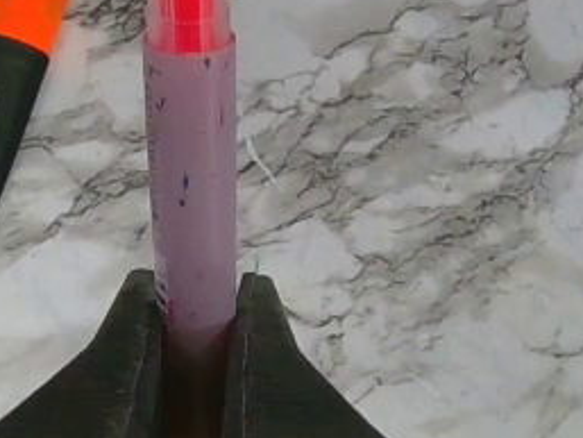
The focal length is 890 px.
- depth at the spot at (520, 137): 15.9 in.
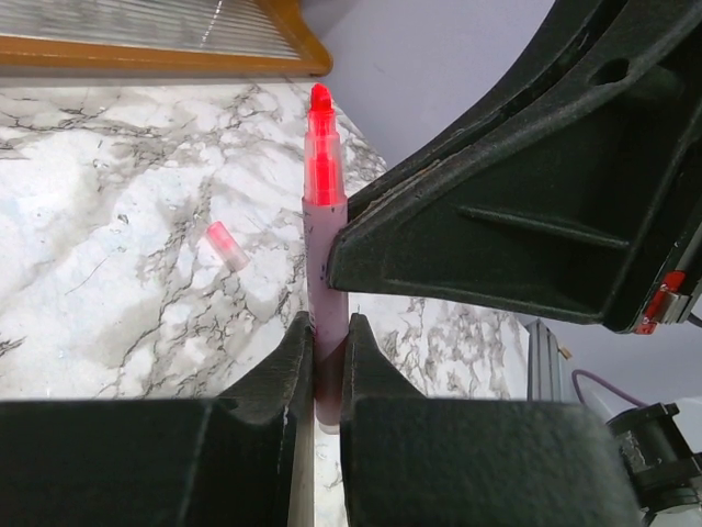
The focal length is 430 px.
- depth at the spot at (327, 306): 4.5 in.
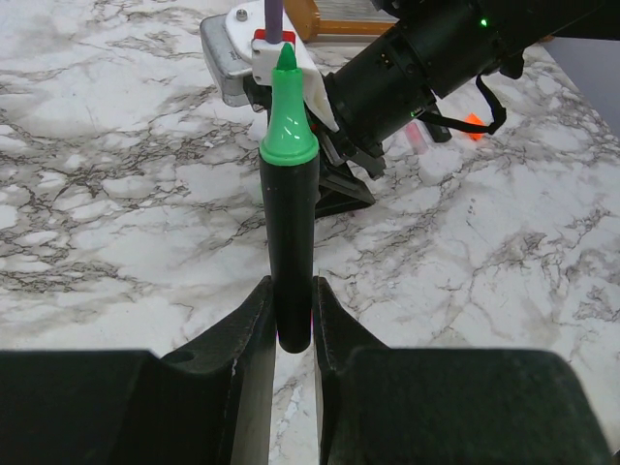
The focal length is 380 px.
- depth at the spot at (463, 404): 1.3 in.
